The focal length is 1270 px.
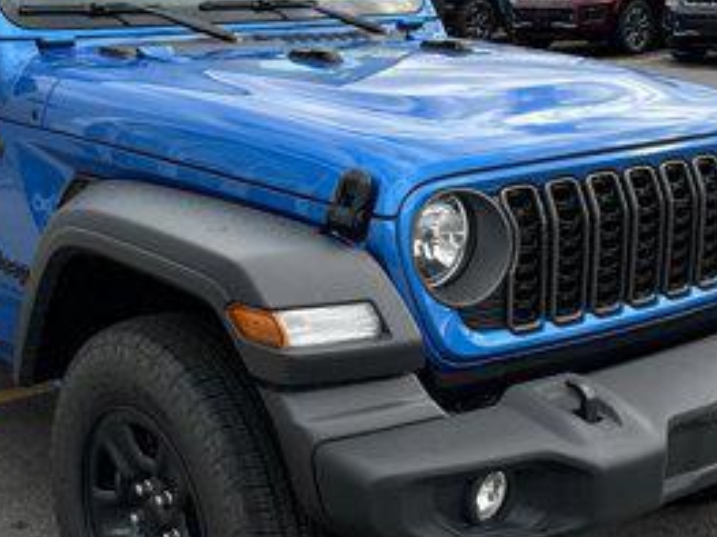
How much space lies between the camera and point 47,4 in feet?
11.0

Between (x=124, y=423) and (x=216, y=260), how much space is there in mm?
560

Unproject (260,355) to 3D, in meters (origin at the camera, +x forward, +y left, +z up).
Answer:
(2.32, 0.18, -0.16)

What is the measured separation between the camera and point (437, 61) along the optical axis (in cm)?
347

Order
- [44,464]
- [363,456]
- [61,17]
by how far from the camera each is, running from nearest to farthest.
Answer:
[363,456]
[61,17]
[44,464]

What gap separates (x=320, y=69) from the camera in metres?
3.24

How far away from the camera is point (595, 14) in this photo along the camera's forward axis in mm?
16462

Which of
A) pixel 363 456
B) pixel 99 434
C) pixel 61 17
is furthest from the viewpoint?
pixel 61 17

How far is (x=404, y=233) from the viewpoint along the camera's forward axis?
2405 mm

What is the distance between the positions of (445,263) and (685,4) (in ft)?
45.3

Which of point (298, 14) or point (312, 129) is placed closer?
point (312, 129)

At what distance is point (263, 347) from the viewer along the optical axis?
2.32 meters

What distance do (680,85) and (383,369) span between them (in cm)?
141

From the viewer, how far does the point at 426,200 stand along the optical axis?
96.2 inches

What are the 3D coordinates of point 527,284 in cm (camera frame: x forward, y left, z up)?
(260, -33, -3)

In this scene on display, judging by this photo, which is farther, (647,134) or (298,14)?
(298,14)

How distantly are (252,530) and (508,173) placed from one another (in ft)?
2.80

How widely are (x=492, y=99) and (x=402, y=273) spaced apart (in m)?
0.67

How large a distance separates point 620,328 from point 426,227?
55 centimetres

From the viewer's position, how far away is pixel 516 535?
2368 mm

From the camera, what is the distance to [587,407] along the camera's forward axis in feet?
8.09

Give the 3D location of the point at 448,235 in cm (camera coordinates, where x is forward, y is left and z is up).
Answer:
(251, -17, 6)
